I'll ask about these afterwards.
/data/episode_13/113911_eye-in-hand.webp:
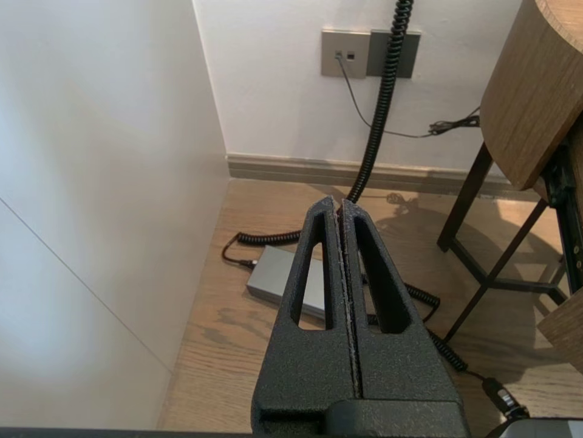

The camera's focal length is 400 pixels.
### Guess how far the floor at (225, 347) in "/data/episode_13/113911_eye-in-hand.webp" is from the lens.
29.5 inches

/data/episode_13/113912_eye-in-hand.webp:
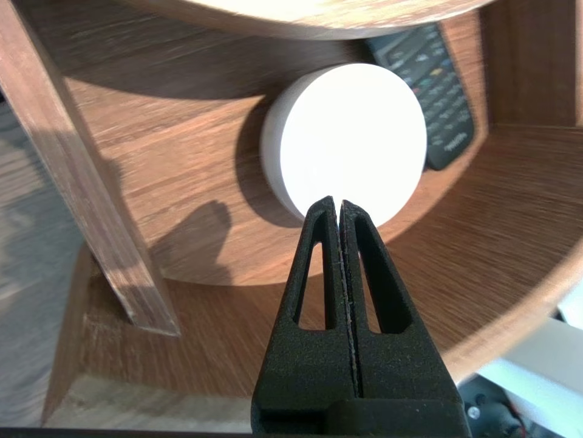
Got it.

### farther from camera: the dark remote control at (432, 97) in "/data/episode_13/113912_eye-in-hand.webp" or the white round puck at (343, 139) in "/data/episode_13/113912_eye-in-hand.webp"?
the dark remote control

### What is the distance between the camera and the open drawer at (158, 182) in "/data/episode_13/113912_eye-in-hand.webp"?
7.3 inches

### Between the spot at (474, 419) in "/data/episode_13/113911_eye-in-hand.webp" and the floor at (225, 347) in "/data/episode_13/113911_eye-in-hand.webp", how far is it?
18.1 inches

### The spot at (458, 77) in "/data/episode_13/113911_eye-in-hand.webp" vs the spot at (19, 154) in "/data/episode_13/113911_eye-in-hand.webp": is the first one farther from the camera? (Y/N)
Y

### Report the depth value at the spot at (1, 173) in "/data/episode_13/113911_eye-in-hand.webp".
13.0 inches

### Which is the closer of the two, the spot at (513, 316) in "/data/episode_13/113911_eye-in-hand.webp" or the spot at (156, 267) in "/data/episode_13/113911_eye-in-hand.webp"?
the spot at (156, 267) in "/data/episode_13/113911_eye-in-hand.webp"

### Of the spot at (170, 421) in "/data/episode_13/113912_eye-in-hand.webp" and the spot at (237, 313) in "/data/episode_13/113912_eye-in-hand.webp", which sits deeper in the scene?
the spot at (237, 313) in "/data/episode_13/113912_eye-in-hand.webp"

